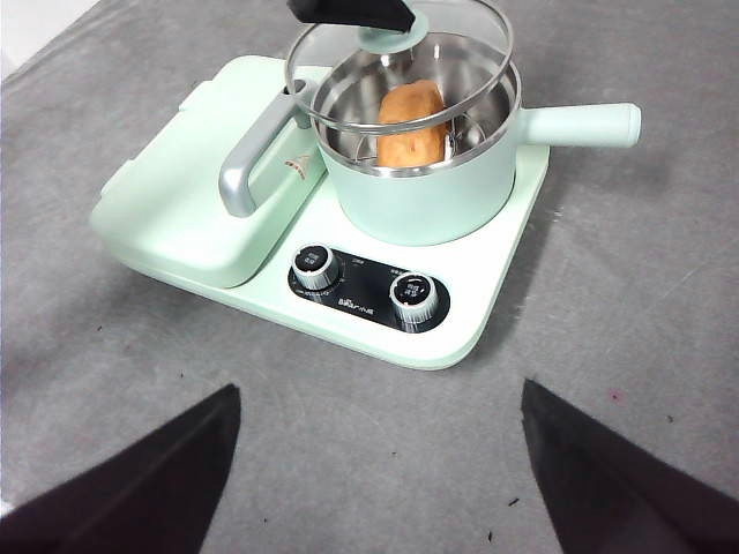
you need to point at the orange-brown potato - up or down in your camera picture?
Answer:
Up.
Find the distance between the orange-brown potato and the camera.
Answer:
37.4cm.
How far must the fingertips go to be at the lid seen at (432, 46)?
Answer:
32.5cm.
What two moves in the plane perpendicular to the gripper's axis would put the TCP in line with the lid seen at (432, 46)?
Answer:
Right by 3.9cm, then up by 9.0cm.
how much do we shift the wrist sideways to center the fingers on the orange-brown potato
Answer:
Right by 2.5cm.
